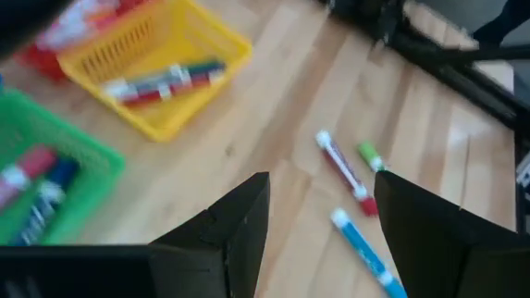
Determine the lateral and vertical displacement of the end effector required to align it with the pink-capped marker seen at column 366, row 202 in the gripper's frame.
Right 2.8 inches, down 5.7 inches.
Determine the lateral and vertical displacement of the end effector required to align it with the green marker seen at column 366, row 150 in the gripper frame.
Right 3.2 inches, down 4.0 inches.
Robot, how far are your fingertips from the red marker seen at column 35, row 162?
10.9 inches.
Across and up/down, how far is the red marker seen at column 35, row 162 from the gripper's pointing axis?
Left 9.3 inches, down 2.1 inches.
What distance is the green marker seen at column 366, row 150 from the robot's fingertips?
11.8 inches.
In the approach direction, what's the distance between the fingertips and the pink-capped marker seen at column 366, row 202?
8.5 inches.
